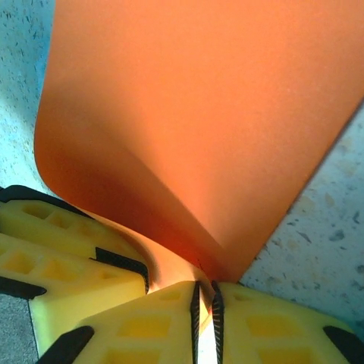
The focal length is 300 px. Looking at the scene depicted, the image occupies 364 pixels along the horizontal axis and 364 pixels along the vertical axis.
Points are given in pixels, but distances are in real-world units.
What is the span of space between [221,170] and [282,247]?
2.4cm

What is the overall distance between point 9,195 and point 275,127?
11.5 cm

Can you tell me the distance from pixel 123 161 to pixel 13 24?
105mm

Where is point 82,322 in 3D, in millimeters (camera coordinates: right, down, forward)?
(-22, 31, 66)

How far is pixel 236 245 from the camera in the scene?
8.0cm

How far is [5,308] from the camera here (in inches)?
3.21

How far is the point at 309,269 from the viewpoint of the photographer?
6.6 centimetres

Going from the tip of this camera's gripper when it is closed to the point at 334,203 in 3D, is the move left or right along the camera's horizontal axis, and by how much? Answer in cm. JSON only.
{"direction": "right", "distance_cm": 2.3}

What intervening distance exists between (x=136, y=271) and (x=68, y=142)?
54 mm

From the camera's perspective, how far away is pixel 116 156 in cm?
10.8

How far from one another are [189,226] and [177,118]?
0.033m

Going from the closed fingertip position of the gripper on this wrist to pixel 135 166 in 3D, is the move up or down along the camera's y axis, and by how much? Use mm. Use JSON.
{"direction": "up", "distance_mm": 41}

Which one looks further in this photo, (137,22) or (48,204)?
(48,204)

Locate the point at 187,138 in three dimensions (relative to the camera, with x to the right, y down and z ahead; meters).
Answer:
(0.002, -0.012, 0.083)

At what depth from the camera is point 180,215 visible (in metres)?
0.094

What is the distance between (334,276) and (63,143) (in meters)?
0.100

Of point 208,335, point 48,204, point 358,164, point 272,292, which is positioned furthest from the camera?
point 48,204

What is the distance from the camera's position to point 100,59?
10.0 centimetres

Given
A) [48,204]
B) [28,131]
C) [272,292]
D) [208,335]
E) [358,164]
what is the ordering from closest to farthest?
1. [358,164]
2. [272,292]
3. [208,335]
4. [48,204]
5. [28,131]

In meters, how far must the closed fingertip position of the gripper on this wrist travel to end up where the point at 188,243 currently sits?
0.017

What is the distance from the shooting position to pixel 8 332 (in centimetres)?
8.3

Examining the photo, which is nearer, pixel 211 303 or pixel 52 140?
pixel 211 303

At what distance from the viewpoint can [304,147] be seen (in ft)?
0.194

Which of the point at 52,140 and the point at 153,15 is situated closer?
the point at 153,15

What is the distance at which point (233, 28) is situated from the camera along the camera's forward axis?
6.3 centimetres

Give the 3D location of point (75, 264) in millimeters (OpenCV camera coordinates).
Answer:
(-35, 27, 101)

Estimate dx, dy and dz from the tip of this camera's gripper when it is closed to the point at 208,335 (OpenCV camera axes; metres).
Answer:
(0.001, 0.018, 0.010)
